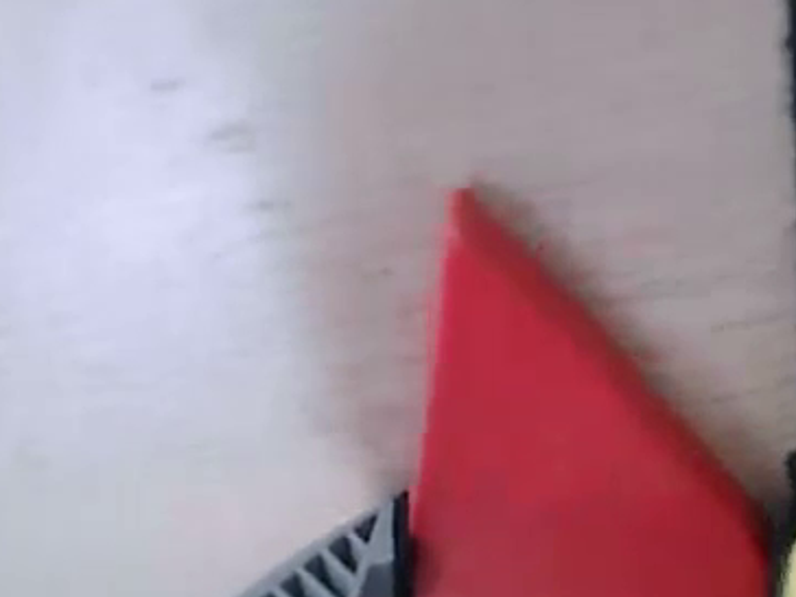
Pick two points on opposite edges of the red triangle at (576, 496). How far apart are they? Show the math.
Physical size ≈ 4.3 cm
Edges: (418, 473), (769, 525)
Size in the image = √((769 - 418)² + (525 - 473)²) = 355 px
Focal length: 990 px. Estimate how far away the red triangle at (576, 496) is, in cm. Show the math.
Distance from the camera = focal length × physical size / size in the image = 990 × 4.3 / 355 = 12.0 cm
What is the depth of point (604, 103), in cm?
8.3
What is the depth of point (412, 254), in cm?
9.4
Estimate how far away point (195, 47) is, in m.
0.080
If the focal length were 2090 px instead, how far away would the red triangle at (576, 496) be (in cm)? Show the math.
Distance from the camera = focal length × physical size / size in the image = 2090 × 4.3 / 355 = 25.3 cm
